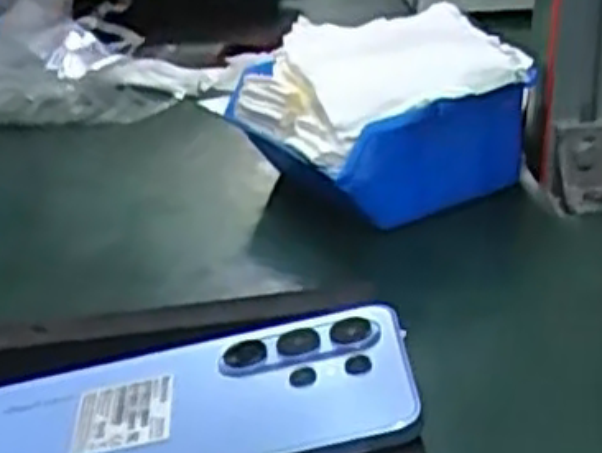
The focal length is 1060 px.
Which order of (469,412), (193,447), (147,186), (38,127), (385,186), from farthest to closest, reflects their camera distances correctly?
(38,127)
(147,186)
(385,186)
(469,412)
(193,447)

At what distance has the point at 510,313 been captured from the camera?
471 mm

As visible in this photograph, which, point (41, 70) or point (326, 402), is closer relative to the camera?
point (326, 402)

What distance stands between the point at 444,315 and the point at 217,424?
0.15m

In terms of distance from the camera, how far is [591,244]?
0.53m

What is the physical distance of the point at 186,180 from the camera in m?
0.65

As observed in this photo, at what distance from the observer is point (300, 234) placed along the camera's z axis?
1.848 ft

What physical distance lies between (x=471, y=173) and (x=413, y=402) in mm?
240

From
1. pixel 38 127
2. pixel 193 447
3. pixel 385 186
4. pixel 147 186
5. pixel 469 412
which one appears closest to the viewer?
pixel 193 447

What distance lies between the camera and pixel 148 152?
0.70 meters

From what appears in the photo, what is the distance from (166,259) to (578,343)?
0.743 feet

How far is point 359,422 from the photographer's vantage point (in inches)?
13.59

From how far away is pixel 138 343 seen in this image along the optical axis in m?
0.42

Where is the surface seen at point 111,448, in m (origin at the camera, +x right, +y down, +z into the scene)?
(-0.065, 0.076, 0.363)

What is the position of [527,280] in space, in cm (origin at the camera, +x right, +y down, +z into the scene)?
(10.6, 2.5, 49.1)

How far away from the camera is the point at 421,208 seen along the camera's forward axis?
21.95 inches

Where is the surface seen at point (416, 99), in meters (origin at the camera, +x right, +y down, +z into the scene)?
(0.058, -0.063, 0.533)

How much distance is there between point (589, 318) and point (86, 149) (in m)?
0.39

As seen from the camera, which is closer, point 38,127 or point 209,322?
point 209,322

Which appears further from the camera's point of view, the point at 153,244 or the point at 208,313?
the point at 153,244

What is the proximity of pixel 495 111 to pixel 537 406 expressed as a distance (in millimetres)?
199

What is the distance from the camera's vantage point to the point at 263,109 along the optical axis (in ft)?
1.98

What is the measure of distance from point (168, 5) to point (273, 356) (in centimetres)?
62.2
